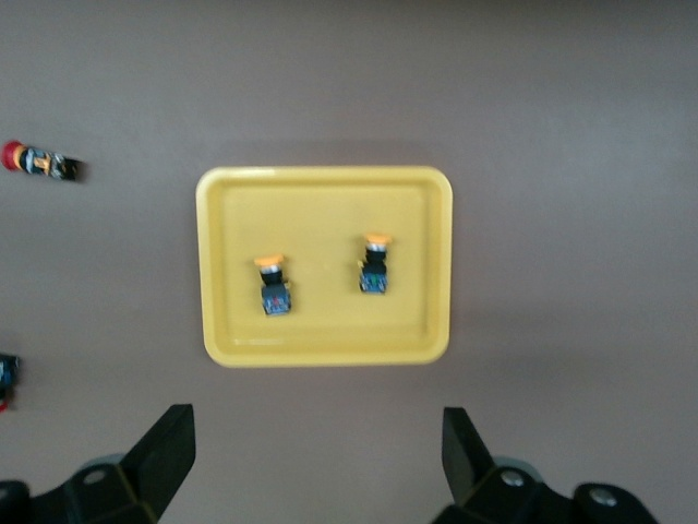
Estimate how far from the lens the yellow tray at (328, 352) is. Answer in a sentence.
Looking through the camera, the yellow tray at (328, 352) is about 58.2 centimeters away.
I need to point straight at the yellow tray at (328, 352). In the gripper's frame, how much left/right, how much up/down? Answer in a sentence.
To center the yellow tray at (328, 352) on the tool axis, the gripper moves 1.7 centimeters to the left and 11.0 centimeters down.
